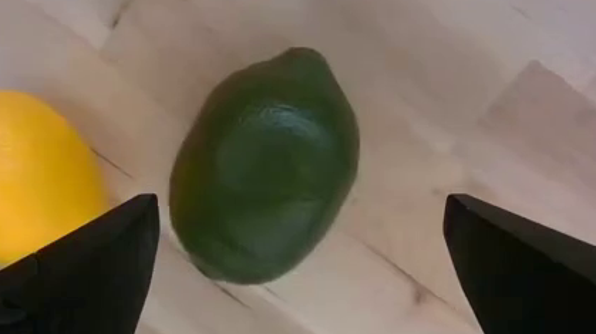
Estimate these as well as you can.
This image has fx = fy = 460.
Does moving the pebbled dark green lime near 263,174 leftward, as the camera sees it, eat into the gap between it and the yellow lemon near 10,179?
(1) yes (2) no
=> 1
Which direction, left or right, in the image should the yellow lemon near 10,179 be carried to place it onto the pebbled dark green lime near 263,174?
(1) right (2) left
=> 1
